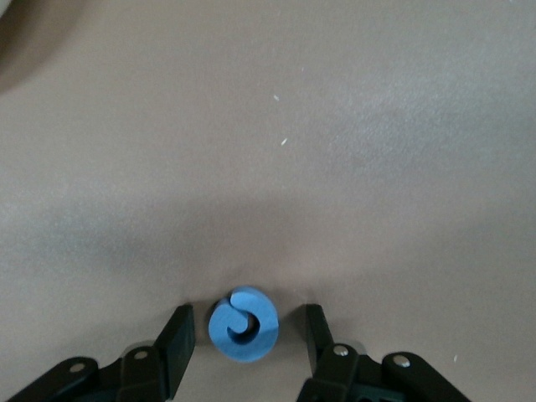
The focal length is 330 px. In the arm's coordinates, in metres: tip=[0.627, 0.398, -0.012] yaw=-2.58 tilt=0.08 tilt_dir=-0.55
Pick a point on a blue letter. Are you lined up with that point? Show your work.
Blue letter: pixel (244, 325)
Where the gripper would land: (248, 320)
Gap right in the picture ≈ 0.000 m
Gap up in the picture ≈ 0.005 m
Picture right, in the arm's axes = (cos(yaw), sin(yaw)) = (cos(-2.58), sin(-2.58)) = (-0.846, -0.533)
Picture up, in the arm's axes = (-sin(yaw), cos(yaw)) = (0.533, -0.846)
Move = gap right × picture right + gap up × picture up = 0.000 × (-0.846, -0.533) + 0.005 × (0.533, -0.846) = (0.003, -0.004) m
Target = tip + move = (0.627, 0.398) + (0.003, -0.004) = (0.630, 0.394) m
Distance to move = √(0.003² + (-0.004)²) = 0.005 m
Lined up (within 0.02 m)? 0.005 < 0.02, so yes
